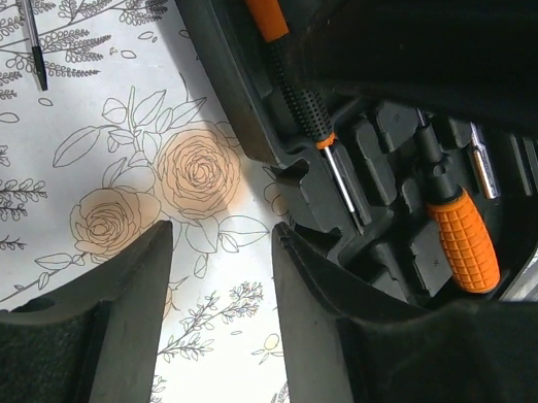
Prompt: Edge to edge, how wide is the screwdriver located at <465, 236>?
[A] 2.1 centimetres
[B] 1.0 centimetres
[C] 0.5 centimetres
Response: A

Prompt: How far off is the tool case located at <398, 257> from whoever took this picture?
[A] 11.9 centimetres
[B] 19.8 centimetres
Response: B

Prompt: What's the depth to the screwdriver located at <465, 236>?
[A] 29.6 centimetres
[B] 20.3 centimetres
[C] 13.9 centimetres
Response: B

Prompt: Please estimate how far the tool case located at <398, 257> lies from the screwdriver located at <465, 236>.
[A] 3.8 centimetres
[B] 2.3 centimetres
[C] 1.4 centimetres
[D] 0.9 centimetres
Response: A

